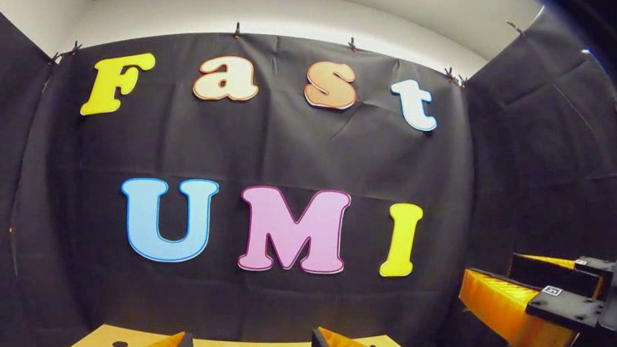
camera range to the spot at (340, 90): 96 cm
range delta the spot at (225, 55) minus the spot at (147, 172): 12 cm
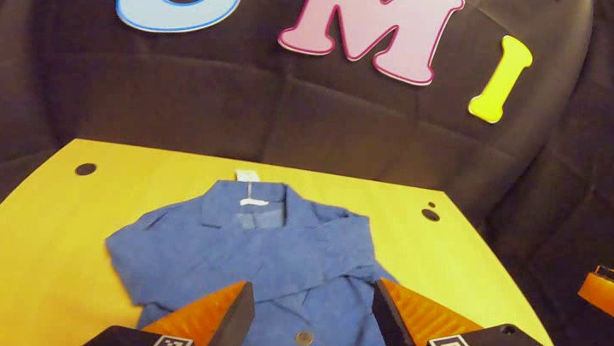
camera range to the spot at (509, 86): 54 cm
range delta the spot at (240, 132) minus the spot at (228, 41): 15 cm
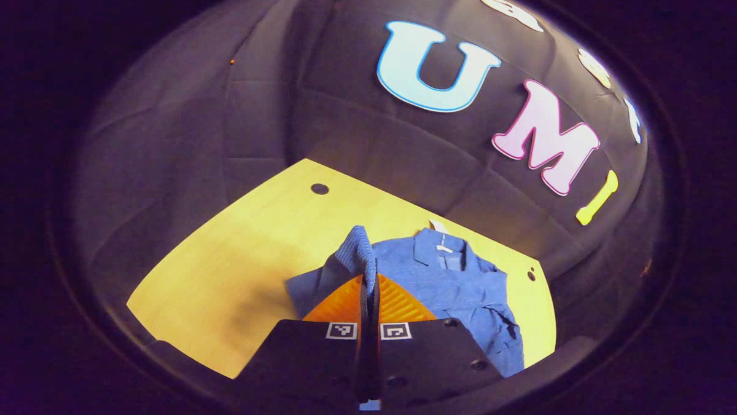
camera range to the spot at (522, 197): 50 cm
